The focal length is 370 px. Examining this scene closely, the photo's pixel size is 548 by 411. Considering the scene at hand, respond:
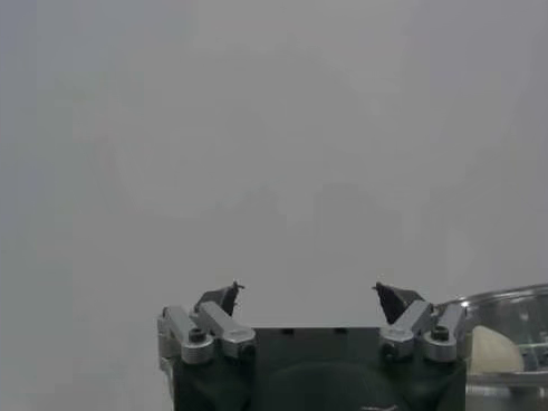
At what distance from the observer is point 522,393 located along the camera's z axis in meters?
0.236

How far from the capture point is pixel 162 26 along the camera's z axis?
65.2 centimetres

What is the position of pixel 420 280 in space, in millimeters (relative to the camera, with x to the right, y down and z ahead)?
(261, 134, 643)

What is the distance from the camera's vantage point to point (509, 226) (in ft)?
2.137

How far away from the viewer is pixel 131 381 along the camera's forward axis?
0.639 metres

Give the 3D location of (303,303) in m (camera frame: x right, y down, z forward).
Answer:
(0.051, 0.171, 0.642)

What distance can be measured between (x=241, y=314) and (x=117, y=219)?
27.2 centimetres

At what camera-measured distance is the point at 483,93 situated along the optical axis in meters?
0.667

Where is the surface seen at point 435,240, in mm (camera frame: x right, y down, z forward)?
(292, 63, 648)

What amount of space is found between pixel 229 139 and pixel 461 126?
42.7 centimetres

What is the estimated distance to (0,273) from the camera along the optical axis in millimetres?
646

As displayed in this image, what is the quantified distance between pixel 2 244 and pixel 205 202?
0.356 metres

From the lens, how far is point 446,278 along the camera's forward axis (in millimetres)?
643

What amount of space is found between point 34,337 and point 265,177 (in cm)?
48.6

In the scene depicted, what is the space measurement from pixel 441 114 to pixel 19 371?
2.862 feet

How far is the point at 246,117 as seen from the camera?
0.655 meters

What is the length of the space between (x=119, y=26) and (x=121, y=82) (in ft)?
0.321

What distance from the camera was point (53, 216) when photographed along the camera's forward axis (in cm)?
64.8
